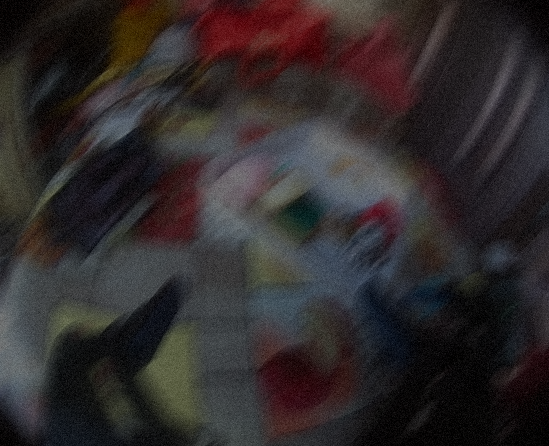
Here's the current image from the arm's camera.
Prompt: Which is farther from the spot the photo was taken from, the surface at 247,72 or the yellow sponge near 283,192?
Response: the surface at 247,72

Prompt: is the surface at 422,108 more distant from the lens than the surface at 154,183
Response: yep

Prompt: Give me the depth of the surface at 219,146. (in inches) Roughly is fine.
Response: approximately 13in

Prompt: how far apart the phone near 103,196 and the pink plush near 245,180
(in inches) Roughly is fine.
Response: approximately 6in

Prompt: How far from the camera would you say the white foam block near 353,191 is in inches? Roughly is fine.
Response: approximately 10in

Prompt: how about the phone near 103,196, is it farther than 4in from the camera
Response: yep

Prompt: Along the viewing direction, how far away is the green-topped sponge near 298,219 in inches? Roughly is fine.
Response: approximately 9in

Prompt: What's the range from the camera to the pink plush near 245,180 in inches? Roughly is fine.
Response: approximately 9in

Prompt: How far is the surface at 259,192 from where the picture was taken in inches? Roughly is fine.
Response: approximately 9in

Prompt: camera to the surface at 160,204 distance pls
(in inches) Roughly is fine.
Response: approximately 9in

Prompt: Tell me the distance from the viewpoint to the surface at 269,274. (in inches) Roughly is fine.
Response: approximately 8in

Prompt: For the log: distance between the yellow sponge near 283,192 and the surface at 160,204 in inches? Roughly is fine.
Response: approximately 6in

